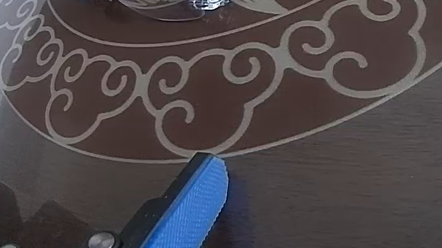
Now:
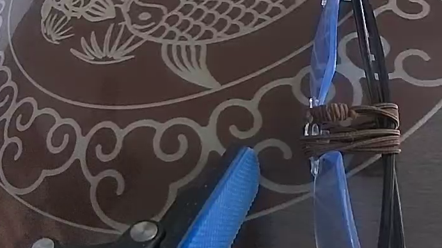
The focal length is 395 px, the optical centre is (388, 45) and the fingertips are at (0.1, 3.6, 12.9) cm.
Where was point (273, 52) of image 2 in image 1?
out of view
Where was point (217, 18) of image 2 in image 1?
out of view
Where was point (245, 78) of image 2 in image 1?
[311, 2]
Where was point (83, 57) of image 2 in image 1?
[134, 5]
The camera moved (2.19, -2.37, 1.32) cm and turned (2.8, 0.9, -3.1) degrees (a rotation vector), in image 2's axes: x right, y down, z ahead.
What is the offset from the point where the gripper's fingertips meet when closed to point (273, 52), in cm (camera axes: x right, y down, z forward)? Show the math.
Same point in image 1: out of view, so can't triangulate
Estimated depth ≈ 15.1 cm
Right of the camera ≈ -4.6 cm
Down from the camera ≈ 0.3 cm
From the fingertips = (right, down, depth) − fingertips = (-4.6, 0.3, 15.1) − (0.1, 3.6, 12.9) = (-4.7, -3.3, 2.2) cm
Would the fingertips close on that exact spot? no
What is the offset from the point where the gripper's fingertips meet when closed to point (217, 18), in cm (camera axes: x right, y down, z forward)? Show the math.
Same point in image 1: out of view, so can't triangulate
Estimated depth ≈ 16.1 cm
Right of the camera ≈ -7.5 cm
Down from the camera ≈ -1.2 cm
From the fingertips = (right, down, depth) − fingertips = (-7.5, -1.2, 16.1) − (0.1, 3.6, 12.9) = (-7.6, -4.8, 3.2) cm
Would the fingertips close on that exact spot? no
